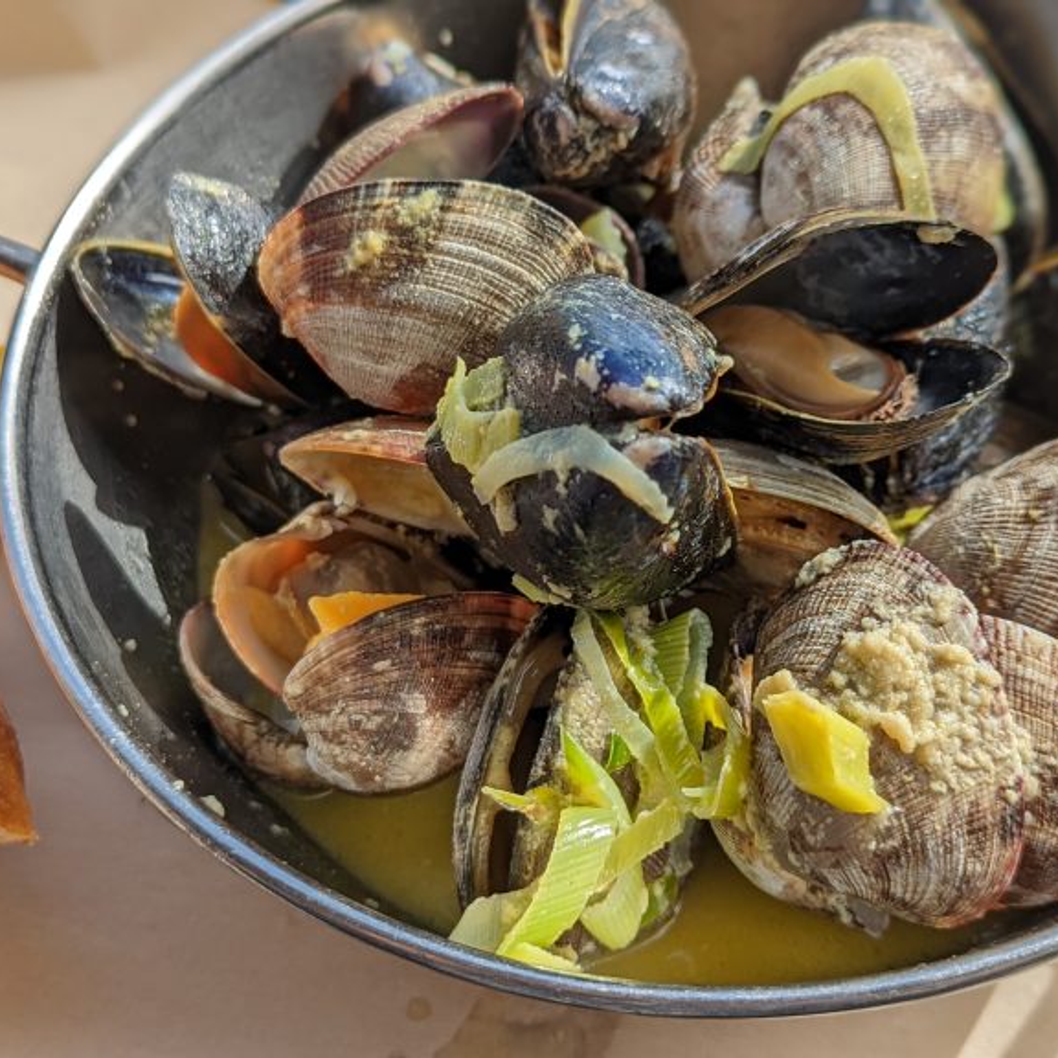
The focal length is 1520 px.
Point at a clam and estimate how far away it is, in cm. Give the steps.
Location: (910, 752)
Edges: (858, 544), (899, 917)
Span in the image = sqrt((899 - 858)**2 + (917 - 544)**2) = 375 px
Real span ~ 4.4 cm
Depth = focal length * real span / span in the image = 1520 * 4.4 / 375 = 17.8 cm
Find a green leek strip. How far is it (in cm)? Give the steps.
Location: (875, 100)
Edges: (772, 109), (919, 138)
Span in the image = sqrt((919 - 772)**2 + (138 - 109)**2) = 150 px
Real span ~ 2.1 cm
Depth = focal length * real span / span in the image = 1520 * 2.1 / 150 = 21.3 cm
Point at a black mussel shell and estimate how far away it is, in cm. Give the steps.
Location: (858, 274)
Edges: (676, 300), (996, 267)
Span in the image = sqrt((996 - 676)**2 + (300 - 267)**2) = 322 px
Real span ~ 4.2 cm
Depth = focal length * real span / span in the image = 1520 * 4.2 / 322 = 19.8 cm
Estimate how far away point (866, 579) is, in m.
0.188
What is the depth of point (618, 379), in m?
0.171
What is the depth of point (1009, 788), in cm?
17.8
